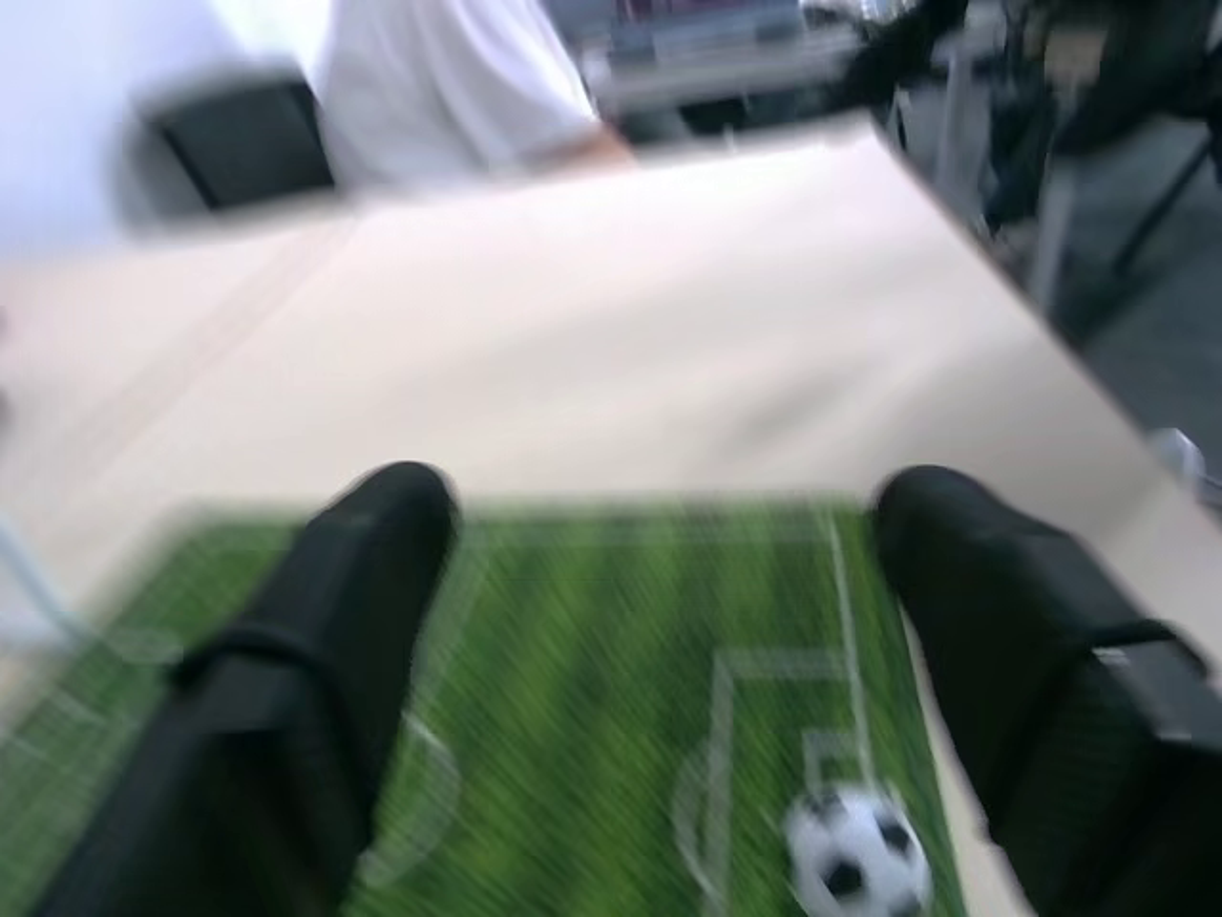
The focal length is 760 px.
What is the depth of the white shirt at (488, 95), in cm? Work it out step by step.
True size ~ 32.8 cm
Edge pixels: (323, 95), (587, 95)
Apparent size = 587 - 323 = 264 px
Depth = focal length * true size / apparent size = 760 * 32.8 / 264 = 94.4 cm
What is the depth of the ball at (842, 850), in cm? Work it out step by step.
True size ~ 2.3 cm
Edge pixels: (789, 850), (923, 850)
Apparent size = 923 - 789 = 134 px
Depth = focal length * true size / apparent size = 760 * 2.3 / 134 = 13.0 cm
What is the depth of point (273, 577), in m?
0.08
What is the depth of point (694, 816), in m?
0.15
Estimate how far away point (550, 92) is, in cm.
90.2
